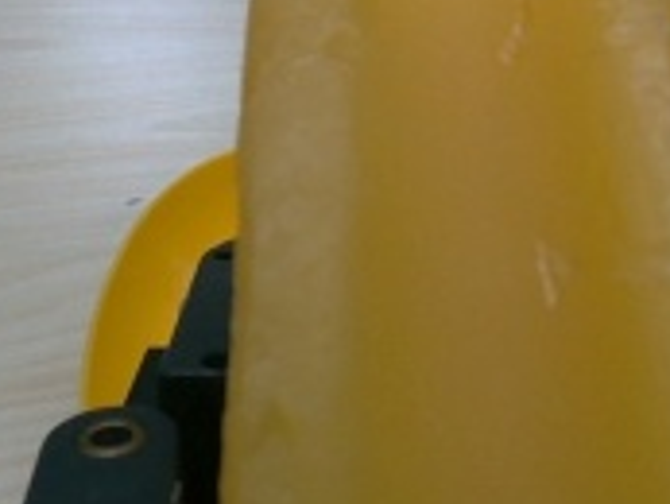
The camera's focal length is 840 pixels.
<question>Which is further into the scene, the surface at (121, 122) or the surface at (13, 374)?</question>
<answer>surface at (121, 122)</answer>
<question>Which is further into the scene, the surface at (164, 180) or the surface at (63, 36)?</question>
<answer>surface at (63, 36)</answer>
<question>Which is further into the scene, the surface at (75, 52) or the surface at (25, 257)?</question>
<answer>surface at (75, 52)</answer>
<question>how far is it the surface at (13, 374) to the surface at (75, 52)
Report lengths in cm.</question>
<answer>15.0</answer>
